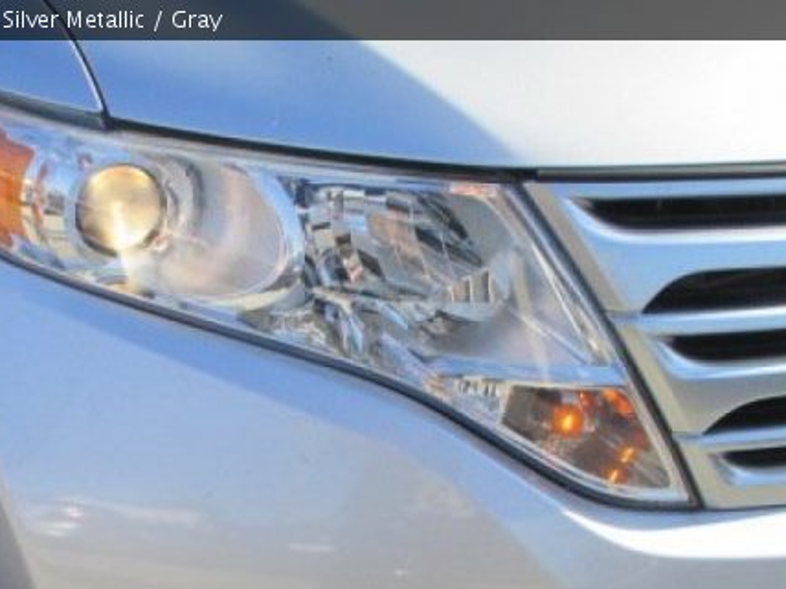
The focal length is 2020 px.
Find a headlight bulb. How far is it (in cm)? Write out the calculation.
Position in the image: (120, 210)
Edges: (85, 241), (155, 177)
Span in the image = √((155 − 85)² + (241 − 177)²) = 95 px
True span ≈ 7.4 cm
Distance from the camera = focal length × true span ÷ span in the image = 2020 × 7.4 ÷ 95 = 157.3 cm
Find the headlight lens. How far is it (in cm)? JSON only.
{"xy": [311, 268], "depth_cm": 157.0}
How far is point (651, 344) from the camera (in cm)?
154.2
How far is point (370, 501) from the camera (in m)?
1.52
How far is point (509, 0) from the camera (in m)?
1.62
